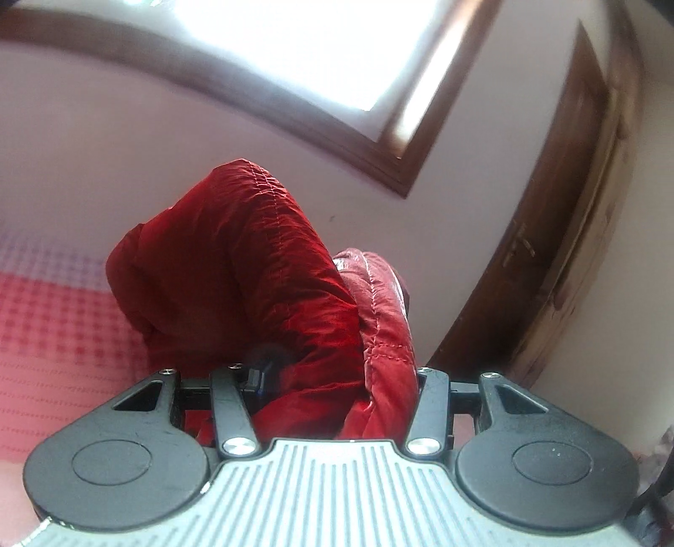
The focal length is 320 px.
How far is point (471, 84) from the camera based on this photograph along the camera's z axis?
2.044 feet

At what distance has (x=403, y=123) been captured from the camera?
652 millimetres

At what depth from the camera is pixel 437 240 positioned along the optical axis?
0.804 metres

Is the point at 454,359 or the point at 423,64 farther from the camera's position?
the point at 454,359

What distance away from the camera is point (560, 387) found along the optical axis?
1229mm

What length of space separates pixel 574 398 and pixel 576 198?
3.282 ft

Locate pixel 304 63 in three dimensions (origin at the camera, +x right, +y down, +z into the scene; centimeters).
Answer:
(-6.2, -44.5, 52.2)

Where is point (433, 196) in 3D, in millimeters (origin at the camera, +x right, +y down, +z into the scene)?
(245, -212, 731)

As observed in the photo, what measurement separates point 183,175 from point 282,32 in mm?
358

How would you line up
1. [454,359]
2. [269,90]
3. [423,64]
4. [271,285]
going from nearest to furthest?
[271,285] < [269,90] < [423,64] < [454,359]

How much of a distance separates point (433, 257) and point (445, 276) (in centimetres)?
9.5

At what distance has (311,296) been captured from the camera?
0.383ft

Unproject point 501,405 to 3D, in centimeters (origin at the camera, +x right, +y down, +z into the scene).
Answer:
(4.7, 3.5, 7.4)

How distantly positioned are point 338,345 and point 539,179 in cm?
116.0

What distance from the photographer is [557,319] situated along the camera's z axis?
1.120m

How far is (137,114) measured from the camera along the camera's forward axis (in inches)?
15.16

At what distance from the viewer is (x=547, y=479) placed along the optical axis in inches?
1.62

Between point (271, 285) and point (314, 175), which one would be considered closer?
point (271, 285)

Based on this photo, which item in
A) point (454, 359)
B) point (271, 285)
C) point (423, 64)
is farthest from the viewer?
point (454, 359)

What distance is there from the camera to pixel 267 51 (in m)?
0.475

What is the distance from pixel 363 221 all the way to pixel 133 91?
0.540m

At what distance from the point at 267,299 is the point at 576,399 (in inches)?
68.09

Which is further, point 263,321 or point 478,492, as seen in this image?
point 263,321
